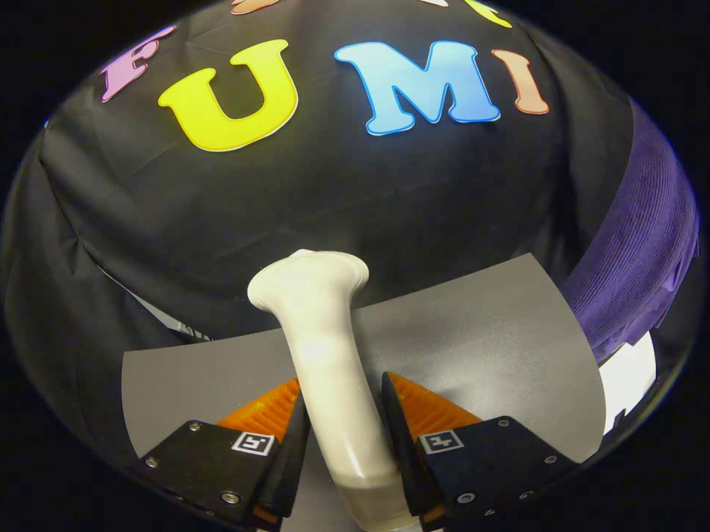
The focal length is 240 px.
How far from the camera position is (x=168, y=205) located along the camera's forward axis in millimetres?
438

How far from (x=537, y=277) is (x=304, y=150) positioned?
51.4 centimetres

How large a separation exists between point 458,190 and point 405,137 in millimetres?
233

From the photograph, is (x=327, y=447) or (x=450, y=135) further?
(x=450, y=135)

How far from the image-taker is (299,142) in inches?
18.18

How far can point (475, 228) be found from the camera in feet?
2.348

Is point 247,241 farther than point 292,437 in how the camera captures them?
Yes

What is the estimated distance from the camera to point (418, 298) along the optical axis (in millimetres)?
193

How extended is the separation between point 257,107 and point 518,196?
0.795m

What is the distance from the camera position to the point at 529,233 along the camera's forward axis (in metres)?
0.753

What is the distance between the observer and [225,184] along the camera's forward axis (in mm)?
473

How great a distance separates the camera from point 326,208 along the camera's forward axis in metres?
0.596

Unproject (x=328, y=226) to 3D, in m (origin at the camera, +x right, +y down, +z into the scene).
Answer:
(-0.071, -0.120, 0.631)

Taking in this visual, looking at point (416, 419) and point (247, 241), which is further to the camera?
point (247, 241)

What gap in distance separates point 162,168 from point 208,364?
506mm

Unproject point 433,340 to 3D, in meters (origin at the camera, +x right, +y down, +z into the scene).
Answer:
(0.059, 0.063, 0.167)

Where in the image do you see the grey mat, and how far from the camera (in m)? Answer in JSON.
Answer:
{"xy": [495, 347], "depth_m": 0.149}

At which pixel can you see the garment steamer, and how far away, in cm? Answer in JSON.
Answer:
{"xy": [325, 370], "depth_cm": 12.1}

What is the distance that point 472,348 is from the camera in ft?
0.505
